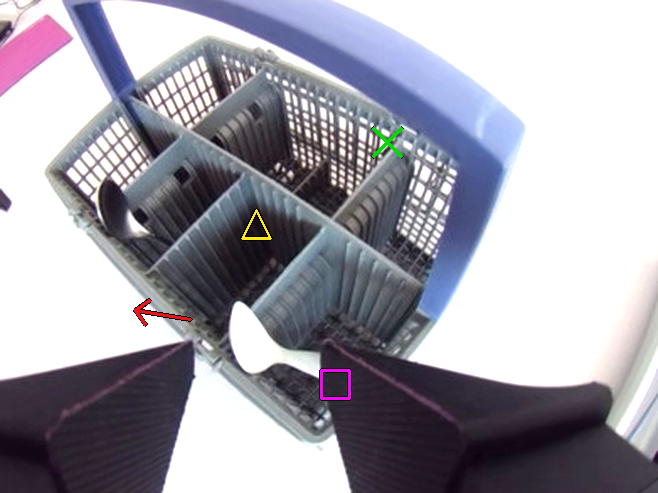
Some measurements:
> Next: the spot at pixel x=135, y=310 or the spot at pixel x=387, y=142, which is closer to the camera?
spot at pixel x=387, y=142
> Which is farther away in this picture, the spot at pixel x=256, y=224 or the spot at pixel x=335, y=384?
spot at pixel x=256, y=224
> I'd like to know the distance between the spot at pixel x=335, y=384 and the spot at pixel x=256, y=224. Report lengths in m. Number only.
0.124
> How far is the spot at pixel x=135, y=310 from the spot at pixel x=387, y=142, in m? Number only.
0.221
